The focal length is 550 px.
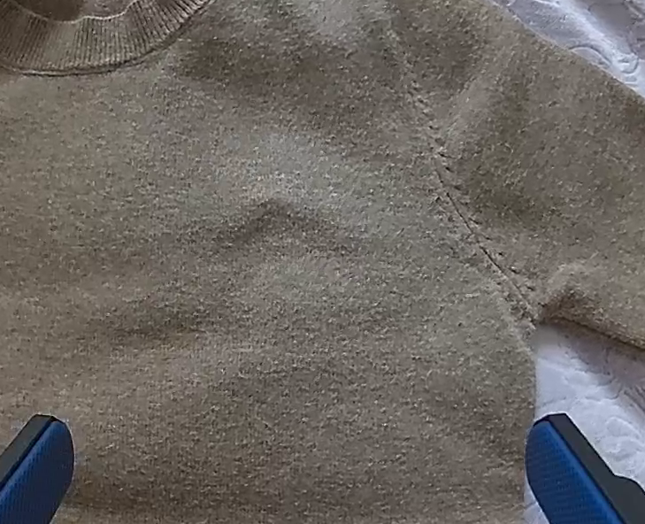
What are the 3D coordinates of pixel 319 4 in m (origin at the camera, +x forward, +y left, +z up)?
(0.235, 0.000, 0.121)

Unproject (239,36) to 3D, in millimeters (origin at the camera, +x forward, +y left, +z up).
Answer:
(229, 37, 102)

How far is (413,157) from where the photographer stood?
0.227 meters

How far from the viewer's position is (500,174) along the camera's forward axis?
0.749 feet

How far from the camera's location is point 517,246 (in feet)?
0.737

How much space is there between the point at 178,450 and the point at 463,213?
14.9 centimetres

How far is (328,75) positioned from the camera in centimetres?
23.1

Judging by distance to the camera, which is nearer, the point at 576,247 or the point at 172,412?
the point at 172,412

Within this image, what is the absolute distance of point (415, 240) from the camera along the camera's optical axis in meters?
0.219

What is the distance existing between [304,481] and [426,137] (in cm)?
15.1

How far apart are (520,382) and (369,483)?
0.242 ft

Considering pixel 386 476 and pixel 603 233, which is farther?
pixel 603 233

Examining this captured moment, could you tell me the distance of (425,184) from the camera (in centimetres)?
22.4

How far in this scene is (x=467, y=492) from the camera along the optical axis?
0.196 m

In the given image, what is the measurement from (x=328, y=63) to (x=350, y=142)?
0.039 metres

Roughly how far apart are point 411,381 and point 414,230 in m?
0.061

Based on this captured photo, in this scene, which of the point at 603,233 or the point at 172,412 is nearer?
the point at 172,412

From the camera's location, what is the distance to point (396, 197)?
0.729 feet

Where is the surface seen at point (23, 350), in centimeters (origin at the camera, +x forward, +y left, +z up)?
(19.4, 12.1, -3.6)

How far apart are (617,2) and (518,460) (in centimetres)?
24.7

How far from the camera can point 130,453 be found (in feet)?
0.611
